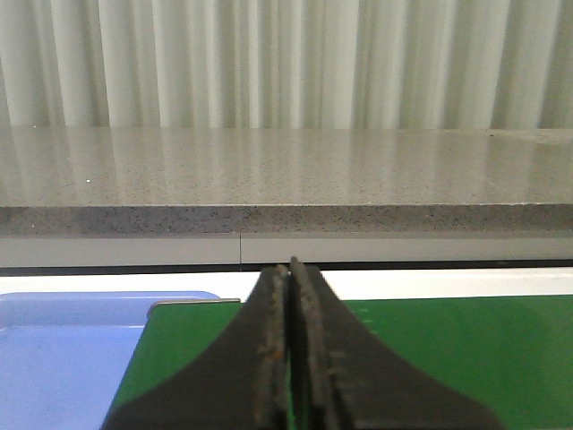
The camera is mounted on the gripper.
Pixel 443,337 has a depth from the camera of 34.7 cm.
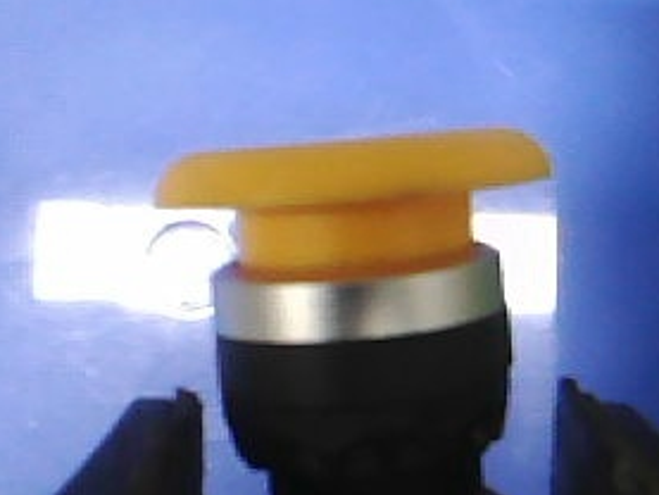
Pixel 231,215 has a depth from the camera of 20.4 cm.
